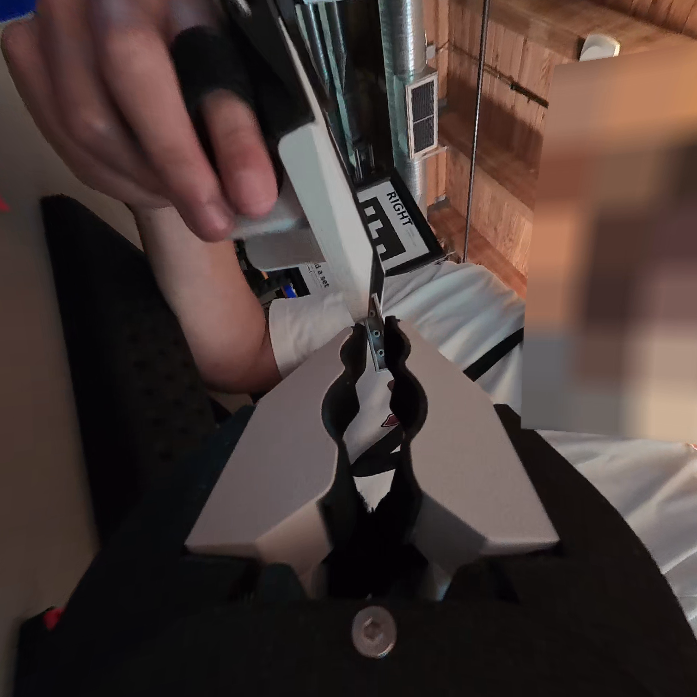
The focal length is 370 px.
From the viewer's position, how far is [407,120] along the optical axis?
3.76 metres

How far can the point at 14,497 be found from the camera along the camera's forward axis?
147 mm

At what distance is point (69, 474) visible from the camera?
0.18 metres

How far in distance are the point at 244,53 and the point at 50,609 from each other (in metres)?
0.20

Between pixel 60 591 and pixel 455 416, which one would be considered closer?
pixel 455 416

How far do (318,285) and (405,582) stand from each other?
699 millimetres

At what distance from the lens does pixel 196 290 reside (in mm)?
324

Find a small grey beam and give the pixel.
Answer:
(378, 345)

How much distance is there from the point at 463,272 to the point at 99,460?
42.3cm

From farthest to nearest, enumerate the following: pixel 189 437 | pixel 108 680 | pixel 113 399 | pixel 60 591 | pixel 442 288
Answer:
pixel 442 288
pixel 189 437
pixel 113 399
pixel 60 591
pixel 108 680

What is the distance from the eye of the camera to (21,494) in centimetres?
15.1

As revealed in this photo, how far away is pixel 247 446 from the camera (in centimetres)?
8.5

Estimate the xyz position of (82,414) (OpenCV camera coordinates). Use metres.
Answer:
(-0.134, 0.035, 0.203)

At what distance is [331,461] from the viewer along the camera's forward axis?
7.9 cm

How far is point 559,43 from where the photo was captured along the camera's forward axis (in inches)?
95.64

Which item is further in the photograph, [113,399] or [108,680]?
[113,399]

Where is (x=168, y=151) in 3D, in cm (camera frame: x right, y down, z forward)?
(-5.9, -6.5, 13.6)

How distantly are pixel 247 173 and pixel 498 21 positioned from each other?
373.4 centimetres
